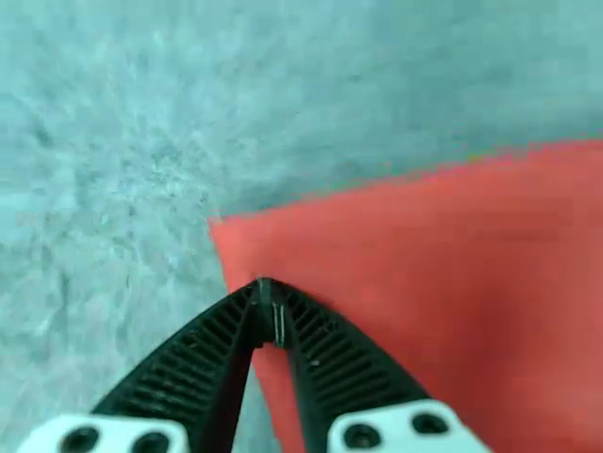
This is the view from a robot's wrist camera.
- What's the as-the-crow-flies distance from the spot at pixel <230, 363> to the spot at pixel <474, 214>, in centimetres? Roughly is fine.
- about 8 centimetres
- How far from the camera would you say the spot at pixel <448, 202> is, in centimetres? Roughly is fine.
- about 13 centimetres
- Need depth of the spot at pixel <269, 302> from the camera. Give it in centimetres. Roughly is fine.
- about 12 centimetres
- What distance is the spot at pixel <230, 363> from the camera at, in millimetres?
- about 94 millimetres
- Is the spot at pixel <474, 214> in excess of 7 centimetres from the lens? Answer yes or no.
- yes
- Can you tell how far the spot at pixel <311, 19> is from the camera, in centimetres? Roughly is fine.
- about 14 centimetres
